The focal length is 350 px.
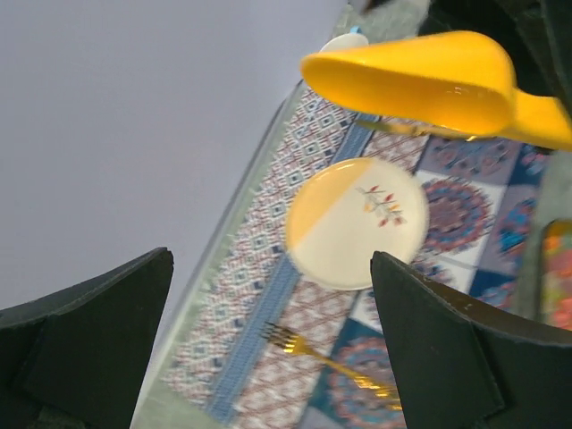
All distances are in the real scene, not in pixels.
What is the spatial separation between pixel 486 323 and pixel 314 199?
0.48 meters

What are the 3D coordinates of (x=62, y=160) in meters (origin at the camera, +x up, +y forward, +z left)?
(0.060, 0.370, 0.238)

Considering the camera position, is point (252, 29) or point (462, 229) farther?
point (252, 29)

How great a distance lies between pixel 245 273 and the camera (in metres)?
0.55

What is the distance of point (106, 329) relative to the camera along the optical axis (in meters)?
0.10

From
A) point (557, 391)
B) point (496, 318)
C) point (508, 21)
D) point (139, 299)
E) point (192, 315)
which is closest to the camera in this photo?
point (557, 391)

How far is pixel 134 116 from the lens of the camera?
0.43 m

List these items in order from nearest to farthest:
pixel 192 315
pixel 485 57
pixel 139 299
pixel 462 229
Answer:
pixel 139 299 → pixel 485 57 → pixel 462 229 → pixel 192 315

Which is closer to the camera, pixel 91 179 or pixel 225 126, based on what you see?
pixel 91 179

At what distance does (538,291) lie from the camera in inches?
15.02

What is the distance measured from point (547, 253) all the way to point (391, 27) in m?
0.50

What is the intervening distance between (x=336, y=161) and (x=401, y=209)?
144 mm

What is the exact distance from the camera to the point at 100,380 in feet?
0.31

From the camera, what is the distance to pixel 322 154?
1.946 ft

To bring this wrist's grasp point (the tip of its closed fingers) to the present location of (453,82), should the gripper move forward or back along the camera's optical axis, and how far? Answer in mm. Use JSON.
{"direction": "forward", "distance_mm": 23}

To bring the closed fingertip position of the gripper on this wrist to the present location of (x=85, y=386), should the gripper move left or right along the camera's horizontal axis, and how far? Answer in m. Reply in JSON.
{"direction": "left", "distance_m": 0.044}

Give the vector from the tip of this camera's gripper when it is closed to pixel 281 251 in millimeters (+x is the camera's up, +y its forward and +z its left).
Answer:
(-36, 390, -2)

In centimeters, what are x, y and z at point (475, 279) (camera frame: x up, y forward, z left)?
(-7.4, 41.0, -22.5)

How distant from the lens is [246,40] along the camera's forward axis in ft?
1.85

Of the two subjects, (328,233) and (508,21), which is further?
(328,233)

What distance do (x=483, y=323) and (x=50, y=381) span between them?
94mm

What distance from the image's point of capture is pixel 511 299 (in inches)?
15.27

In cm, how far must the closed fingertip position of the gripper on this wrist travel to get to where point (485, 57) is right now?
14.4

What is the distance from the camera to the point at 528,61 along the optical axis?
9.01 inches

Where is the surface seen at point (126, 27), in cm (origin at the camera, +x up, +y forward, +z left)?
(21.6, 39.4, 18.0)

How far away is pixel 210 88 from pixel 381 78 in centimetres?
39.8

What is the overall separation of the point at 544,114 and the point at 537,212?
10.85 inches
